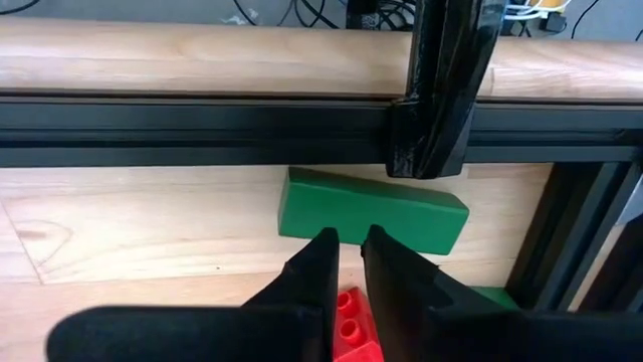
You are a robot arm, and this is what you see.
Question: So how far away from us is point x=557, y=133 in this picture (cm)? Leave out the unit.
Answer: 11.0

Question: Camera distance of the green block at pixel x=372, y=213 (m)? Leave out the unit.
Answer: 0.126

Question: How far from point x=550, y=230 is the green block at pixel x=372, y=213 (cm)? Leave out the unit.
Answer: 8.3

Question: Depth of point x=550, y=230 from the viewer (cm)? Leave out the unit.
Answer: 14.2

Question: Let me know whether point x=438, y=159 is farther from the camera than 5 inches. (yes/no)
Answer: No.

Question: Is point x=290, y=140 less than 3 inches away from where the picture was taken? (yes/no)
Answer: No.

